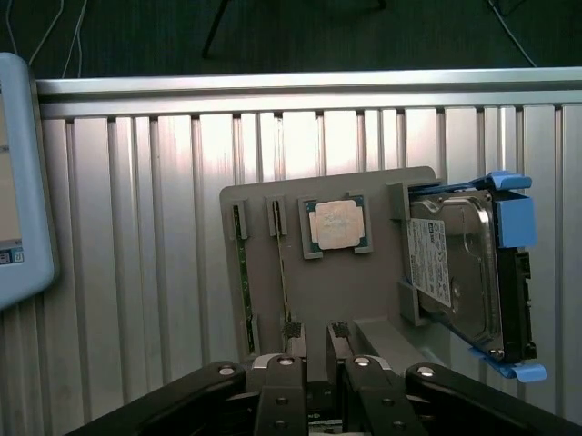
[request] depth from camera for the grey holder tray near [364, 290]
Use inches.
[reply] 13.6 in, roughly.
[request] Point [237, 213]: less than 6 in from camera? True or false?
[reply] False
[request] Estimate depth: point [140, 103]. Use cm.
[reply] About 34.1 cm from the camera.
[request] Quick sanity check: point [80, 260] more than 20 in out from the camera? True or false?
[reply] False
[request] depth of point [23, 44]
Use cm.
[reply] Around 115.7 cm.
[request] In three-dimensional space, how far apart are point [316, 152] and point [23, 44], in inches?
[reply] 51.7 in or so.
